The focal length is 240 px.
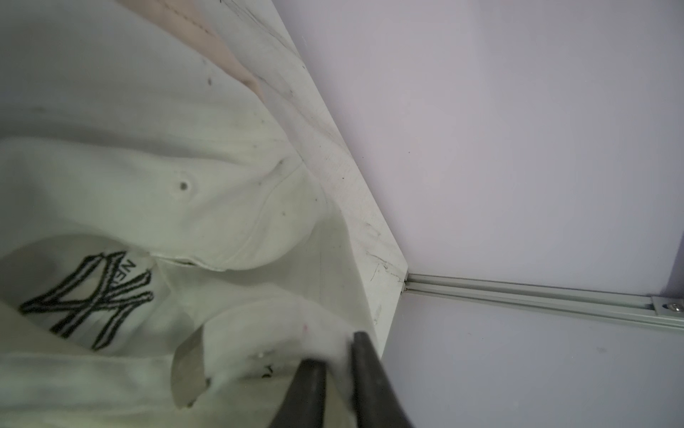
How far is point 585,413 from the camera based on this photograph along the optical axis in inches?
12.45

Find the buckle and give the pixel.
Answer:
[188, 366]

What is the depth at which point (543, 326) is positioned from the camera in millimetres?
400

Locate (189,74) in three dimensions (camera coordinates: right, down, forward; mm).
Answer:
(-49, -42, 80)

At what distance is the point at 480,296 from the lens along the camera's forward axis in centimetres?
46.9

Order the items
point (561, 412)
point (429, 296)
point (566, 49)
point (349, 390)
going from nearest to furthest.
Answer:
point (349, 390)
point (566, 49)
point (561, 412)
point (429, 296)

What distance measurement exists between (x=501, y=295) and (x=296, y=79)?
490mm

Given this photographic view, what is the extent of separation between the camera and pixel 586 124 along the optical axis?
0.248 meters

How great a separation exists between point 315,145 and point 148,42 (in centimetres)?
25.7

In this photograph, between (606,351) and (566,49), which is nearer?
(566,49)

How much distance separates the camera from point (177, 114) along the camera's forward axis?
3.12 inches

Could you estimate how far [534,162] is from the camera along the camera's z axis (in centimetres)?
29.4

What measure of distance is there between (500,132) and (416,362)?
0.399 metres

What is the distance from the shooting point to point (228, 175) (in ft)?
0.300

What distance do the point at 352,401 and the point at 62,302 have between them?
0.380 feet

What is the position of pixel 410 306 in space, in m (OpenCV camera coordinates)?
(0.164, 0.206, 0.543)

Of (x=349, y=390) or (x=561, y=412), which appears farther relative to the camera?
(x=561, y=412)

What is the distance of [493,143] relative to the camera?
30.1cm
